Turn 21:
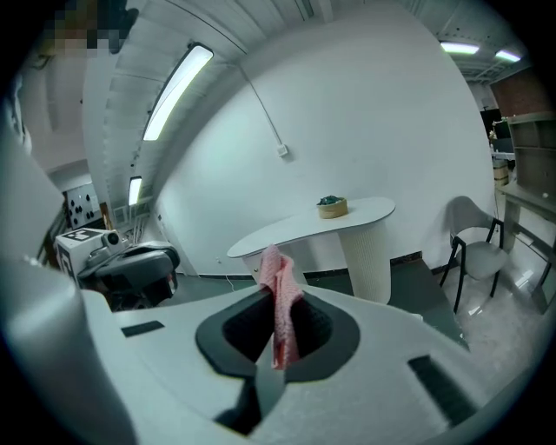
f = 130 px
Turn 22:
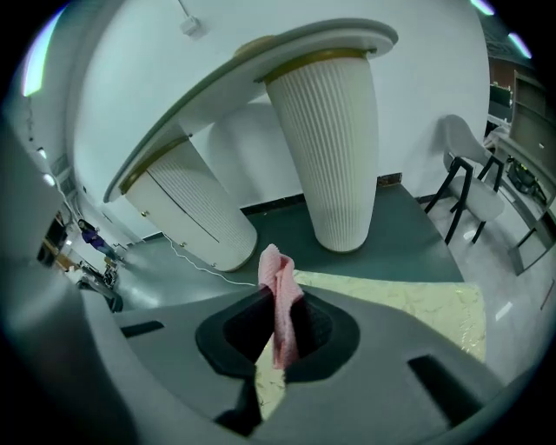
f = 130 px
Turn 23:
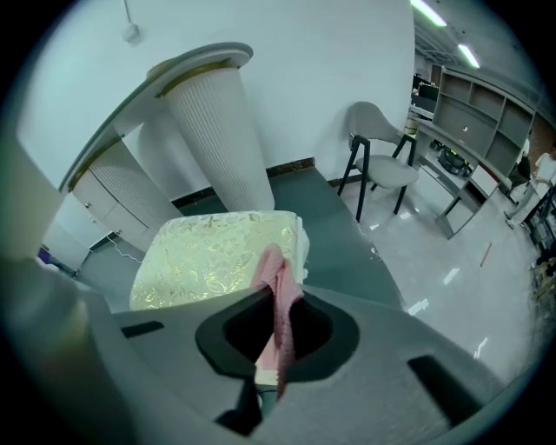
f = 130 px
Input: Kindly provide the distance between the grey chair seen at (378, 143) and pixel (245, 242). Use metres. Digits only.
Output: 1.33
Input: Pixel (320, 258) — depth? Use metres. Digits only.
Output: 0.58
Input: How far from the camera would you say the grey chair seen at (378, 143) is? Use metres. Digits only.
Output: 0.87
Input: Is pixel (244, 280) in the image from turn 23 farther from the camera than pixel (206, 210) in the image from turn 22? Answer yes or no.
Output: no
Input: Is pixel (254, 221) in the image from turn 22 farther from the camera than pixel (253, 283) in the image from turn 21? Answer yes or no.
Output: no
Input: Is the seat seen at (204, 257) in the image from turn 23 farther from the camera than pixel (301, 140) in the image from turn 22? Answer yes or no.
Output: no
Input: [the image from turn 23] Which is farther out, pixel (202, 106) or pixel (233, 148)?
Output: pixel (233, 148)
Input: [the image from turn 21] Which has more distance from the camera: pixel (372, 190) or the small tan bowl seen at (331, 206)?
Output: pixel (372, 190)
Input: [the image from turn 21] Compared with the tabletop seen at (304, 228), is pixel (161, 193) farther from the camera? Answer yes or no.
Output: yes
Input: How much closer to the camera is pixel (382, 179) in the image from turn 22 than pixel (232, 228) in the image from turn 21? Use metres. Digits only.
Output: 0.87
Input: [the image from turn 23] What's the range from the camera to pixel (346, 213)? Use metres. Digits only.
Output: 0.70
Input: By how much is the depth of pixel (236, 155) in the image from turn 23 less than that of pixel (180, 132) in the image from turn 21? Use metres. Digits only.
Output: 1.07
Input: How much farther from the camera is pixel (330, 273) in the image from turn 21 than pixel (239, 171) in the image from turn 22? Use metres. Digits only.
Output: 0.44
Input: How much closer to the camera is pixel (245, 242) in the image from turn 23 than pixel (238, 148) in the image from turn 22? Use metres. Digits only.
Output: 0.53
